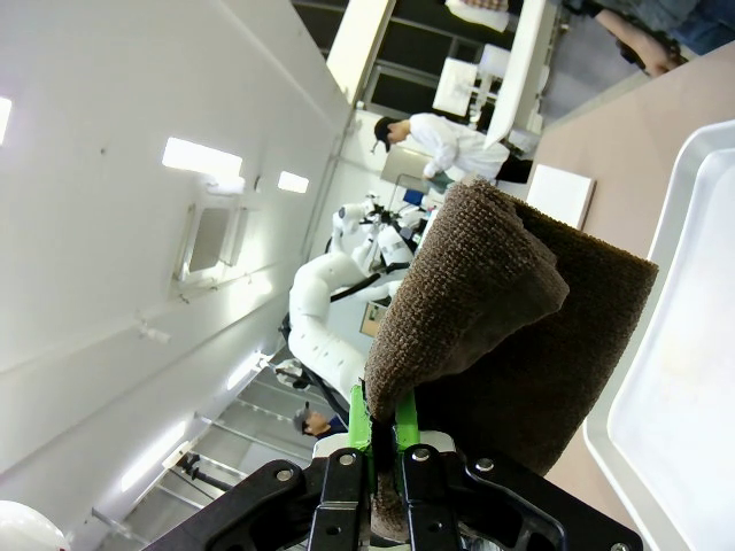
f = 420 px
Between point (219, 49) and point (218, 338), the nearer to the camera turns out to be point (219, 49).
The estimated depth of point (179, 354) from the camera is 10.3 feet.
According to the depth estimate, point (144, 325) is 8.3 feet from the camera.
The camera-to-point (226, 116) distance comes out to 9.1 feet.
